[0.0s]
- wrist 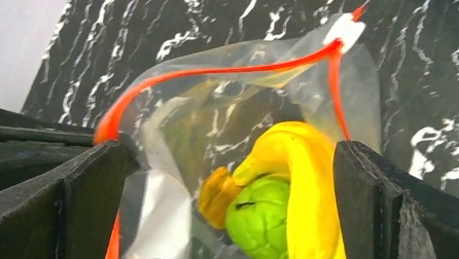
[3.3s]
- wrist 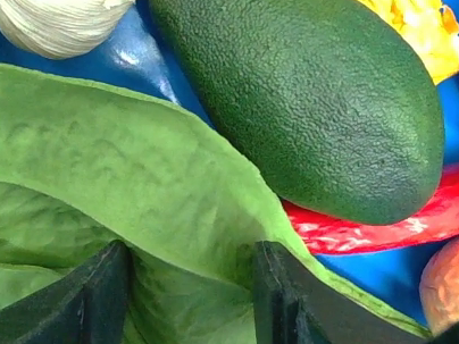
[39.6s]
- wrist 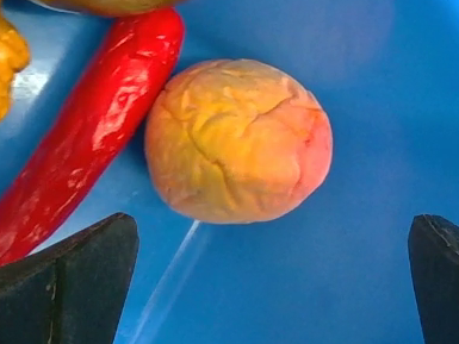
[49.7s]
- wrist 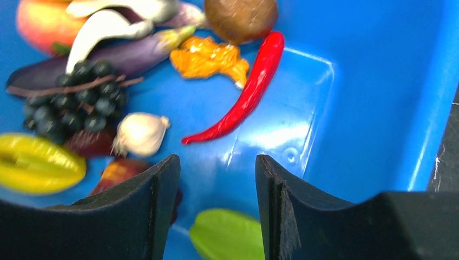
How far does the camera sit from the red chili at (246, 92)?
Looks like 249 mm.
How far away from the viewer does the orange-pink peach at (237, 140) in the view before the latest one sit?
170 mm, roughly.
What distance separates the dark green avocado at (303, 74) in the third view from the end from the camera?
I'd estimate 122 mm.
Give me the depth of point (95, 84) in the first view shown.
Point (95, 84) in the first view shown sits about 606 mm away.
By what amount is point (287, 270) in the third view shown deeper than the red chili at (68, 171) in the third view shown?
Estimated 28 mm.
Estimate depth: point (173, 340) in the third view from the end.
Around 139 mm.
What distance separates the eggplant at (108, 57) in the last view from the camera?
It's roughly 238 mm from the lens.
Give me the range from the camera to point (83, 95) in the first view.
Somewhere near 617 mm.
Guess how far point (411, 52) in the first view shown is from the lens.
Looks like 366 mm.
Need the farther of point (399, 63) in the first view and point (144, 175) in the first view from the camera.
Point (399, 63) in the first view is farther.
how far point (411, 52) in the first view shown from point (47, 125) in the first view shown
About 293 mm.
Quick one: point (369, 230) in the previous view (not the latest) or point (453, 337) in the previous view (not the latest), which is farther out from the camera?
That would be point (369, 230) in the previous view (not the latest).
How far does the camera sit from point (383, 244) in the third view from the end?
Maybe 172 mm.
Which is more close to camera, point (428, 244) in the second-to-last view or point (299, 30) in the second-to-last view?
Looks like point (428, 244) in the second-to-last view.
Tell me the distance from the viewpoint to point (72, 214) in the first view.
Close to 107 mm.
